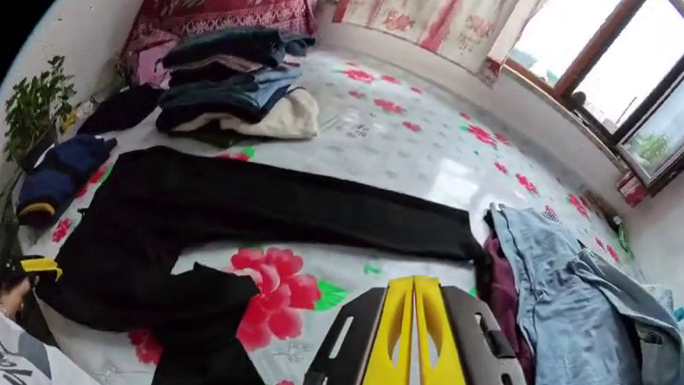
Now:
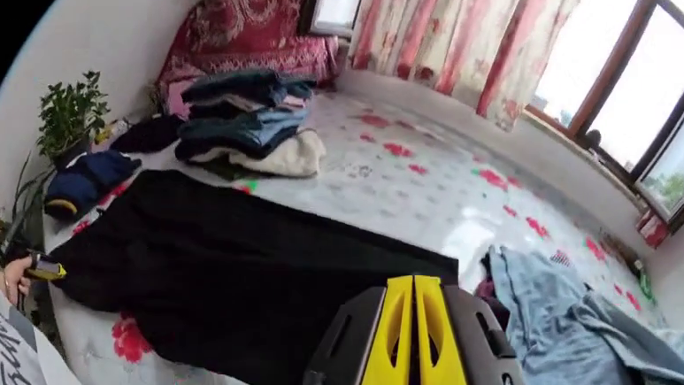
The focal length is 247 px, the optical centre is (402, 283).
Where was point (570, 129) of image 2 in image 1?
[556, 90]
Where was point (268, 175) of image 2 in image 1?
[264, 139]
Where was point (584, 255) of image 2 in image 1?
[568, 210]
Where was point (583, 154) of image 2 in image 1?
[568, 114]
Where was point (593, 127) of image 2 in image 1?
[578, 88]
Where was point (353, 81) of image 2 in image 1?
[333, 35]
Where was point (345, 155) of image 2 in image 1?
[338, 113]
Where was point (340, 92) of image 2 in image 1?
[319, 46]
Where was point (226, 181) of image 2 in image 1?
[219, 150]
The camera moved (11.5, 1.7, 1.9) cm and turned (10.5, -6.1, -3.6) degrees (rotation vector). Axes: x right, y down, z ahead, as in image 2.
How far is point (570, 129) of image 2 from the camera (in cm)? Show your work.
Match in image 1: (556, 90)
Lens distortion: too large to triangulate
Estimated depth ≈ 132.5 cm
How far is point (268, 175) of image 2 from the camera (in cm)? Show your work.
Match in image 1: (264, 139)
Lens distortion: too large to triangulate
Estimated depth ≈ 68.8 cm
